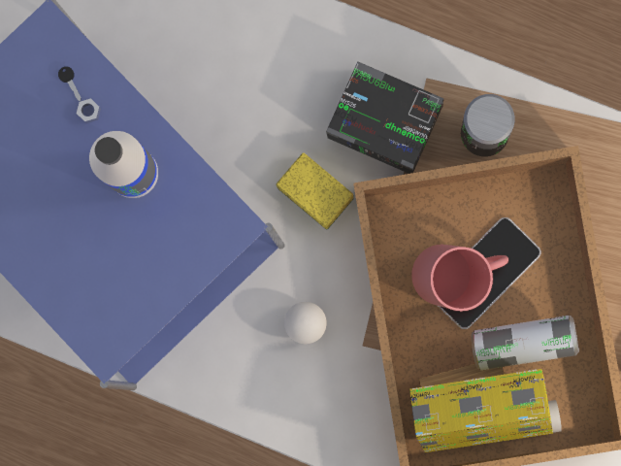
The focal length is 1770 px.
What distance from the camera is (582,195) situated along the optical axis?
2.32 meters

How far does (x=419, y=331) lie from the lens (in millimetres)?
2382

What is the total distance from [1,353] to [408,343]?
45.80 inches

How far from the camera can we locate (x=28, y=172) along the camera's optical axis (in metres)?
2.19

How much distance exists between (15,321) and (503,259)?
0.67 m

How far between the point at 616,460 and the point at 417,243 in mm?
393

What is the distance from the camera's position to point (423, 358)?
93.64 inches

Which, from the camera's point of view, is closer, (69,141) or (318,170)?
(69,141)

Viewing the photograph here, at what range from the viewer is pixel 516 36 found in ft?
10.87

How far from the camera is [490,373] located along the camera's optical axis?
2.34m

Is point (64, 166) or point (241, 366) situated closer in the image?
point (64, 166)

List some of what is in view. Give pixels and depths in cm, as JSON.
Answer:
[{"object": "mug", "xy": [454, 276], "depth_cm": 236.9}, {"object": "key", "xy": [68, 79], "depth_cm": 219.5}]

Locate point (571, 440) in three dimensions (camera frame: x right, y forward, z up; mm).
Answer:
(349, 2358, -277)

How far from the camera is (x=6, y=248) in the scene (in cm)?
218.1

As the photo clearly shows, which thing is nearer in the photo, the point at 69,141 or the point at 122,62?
the point at 69,141

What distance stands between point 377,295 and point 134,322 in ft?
1.12

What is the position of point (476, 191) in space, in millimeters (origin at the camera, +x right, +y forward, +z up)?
(226, 2397, 56)

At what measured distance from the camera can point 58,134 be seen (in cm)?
219.3
